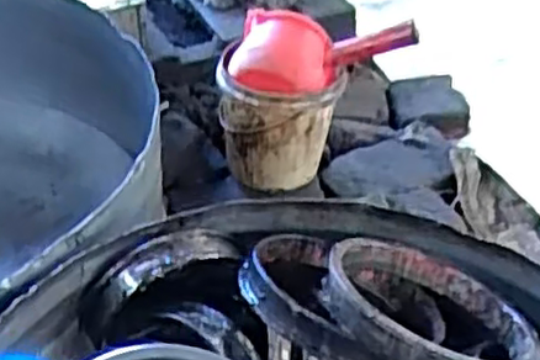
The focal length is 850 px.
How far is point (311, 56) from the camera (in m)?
1.12
